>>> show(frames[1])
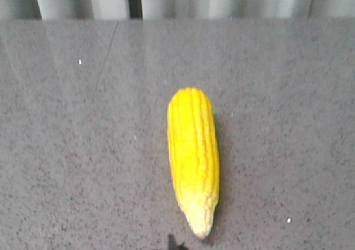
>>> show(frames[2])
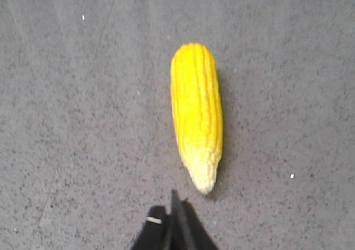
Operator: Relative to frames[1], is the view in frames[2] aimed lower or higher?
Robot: lower
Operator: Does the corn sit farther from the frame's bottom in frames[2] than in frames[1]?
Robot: yes
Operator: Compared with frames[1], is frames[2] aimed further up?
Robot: no
